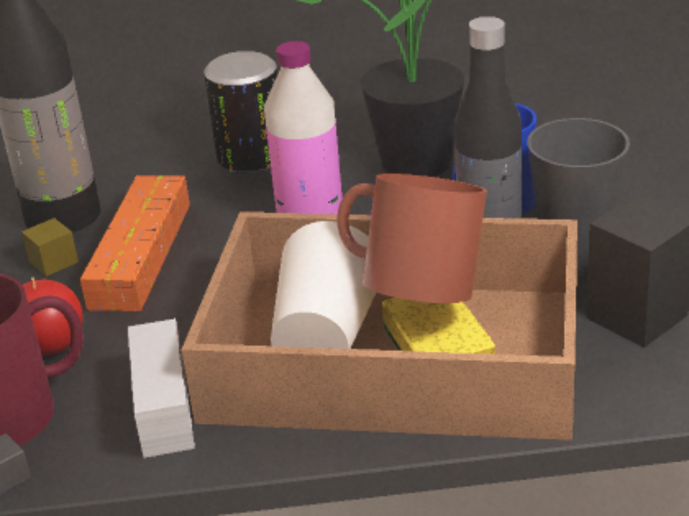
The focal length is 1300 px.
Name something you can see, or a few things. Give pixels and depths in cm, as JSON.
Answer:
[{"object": "cup", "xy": [576, 184], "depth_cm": 112.9}, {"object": "cube", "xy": [50, 246], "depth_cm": 123.2}, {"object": "can", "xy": [240, 108], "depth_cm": 133.1}]

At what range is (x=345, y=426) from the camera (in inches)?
40.41

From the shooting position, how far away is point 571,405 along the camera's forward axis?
979 mm

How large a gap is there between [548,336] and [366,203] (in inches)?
11.20

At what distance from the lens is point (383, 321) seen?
113.8 centimetres

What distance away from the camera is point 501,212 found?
1167mm

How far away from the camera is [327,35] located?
5.443 feet

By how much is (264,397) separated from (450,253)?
18.4 centimetres

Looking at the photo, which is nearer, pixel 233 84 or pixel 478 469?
pixel 478 469

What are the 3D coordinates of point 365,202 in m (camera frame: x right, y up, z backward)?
(0.021, 0.056, -1.313)

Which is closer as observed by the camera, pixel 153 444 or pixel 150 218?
pixel 153 444

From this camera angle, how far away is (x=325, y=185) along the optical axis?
1231 millimetres

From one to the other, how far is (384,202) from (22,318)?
0.957 feet

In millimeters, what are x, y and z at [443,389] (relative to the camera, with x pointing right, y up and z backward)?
(76, -100, -989)

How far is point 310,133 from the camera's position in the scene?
3.921ft

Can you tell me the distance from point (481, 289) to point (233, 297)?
222 millimetres

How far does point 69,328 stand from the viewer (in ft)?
3.658

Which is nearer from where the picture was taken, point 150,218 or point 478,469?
point 478,469
